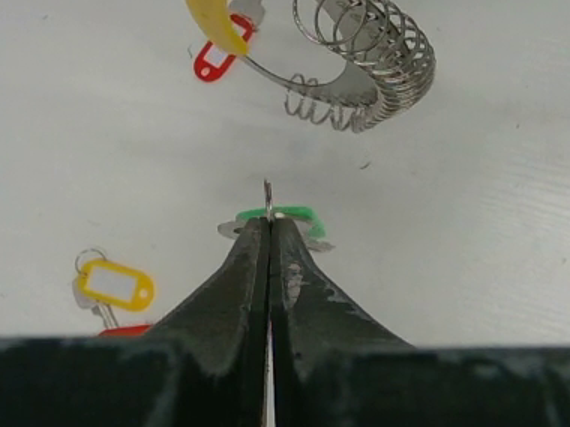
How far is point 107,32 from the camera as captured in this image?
38.1cm

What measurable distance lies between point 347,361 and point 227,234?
0.295 meters

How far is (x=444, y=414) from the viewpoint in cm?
3.2

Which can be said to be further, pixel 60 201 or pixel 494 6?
pixel 60 201

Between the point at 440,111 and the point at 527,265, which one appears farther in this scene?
the point at 440,111

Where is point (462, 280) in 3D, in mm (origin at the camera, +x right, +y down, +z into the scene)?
(89, 33, 299)

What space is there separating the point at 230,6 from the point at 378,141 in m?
0.131

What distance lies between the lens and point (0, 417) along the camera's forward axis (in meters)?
0.032

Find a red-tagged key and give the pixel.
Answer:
[218, 63]

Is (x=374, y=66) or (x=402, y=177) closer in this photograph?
(x=374, y=66)

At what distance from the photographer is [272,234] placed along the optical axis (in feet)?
0.429

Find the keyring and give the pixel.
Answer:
[249, 6]

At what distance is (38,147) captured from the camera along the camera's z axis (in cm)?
37.6

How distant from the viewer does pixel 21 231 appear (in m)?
0.367

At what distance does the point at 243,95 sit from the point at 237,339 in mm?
285

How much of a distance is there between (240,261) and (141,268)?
0.796ft

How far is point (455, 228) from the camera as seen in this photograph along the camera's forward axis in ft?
1.000

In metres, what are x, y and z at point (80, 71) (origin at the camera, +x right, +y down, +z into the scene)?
(-0.136, -0.095, 0.380)

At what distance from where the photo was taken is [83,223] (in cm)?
35.7
